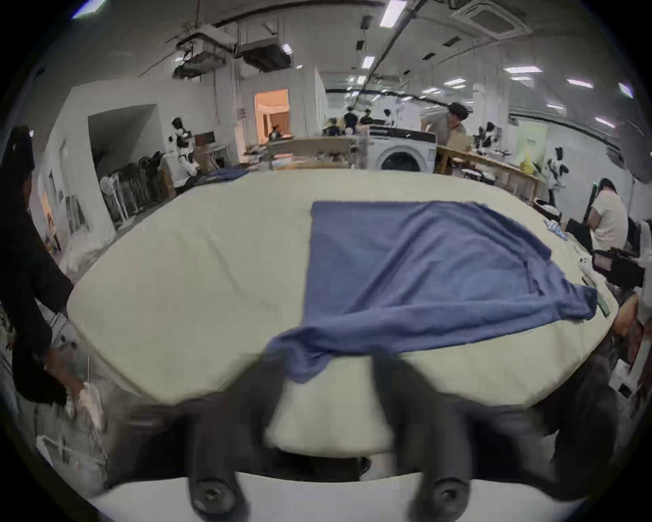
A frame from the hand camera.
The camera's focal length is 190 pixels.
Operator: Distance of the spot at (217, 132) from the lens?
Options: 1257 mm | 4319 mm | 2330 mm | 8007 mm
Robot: 4319 mm
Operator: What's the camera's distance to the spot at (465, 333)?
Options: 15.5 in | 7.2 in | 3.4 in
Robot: 7.2 in
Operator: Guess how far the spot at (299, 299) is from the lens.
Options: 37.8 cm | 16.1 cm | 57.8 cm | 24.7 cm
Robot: 24.7 cm
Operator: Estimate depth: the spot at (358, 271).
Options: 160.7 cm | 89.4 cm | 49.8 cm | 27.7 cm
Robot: 27.7 cm
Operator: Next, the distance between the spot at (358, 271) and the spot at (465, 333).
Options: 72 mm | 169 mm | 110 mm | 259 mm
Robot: 169 mm
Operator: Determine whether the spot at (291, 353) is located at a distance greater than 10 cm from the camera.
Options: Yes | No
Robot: Yes
